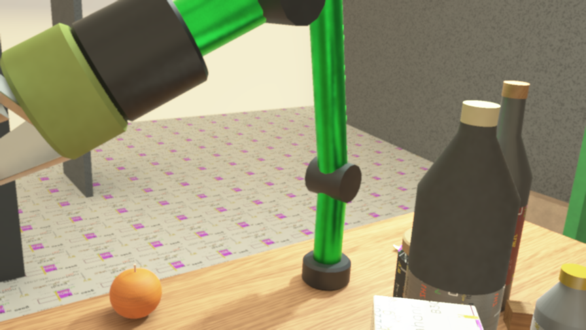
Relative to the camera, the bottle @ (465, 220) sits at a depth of 17.7 inches.
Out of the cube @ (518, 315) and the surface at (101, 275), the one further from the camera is the surface at (101, 275).
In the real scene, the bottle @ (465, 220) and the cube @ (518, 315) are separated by 12.0 inches, point to point.
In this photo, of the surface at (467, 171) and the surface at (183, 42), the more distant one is the surface at (467, 171).
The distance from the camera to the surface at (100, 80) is 13.0 inches.
